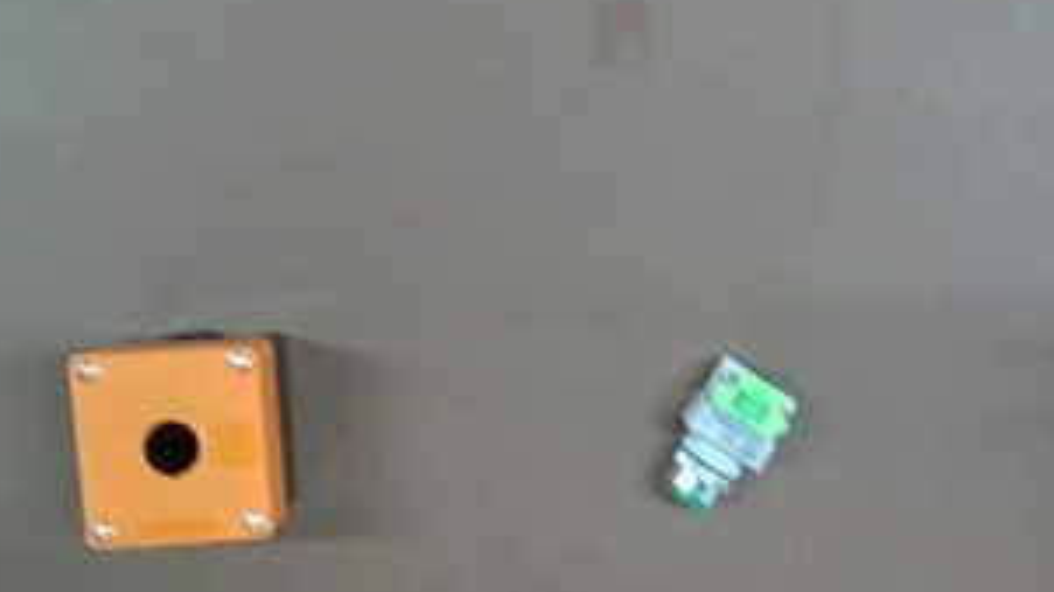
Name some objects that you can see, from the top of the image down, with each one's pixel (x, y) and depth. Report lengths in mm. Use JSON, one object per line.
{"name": "green and white switch", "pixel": [740, 418], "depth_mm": 588}
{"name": "orange box", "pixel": [176, 443], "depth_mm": 533}

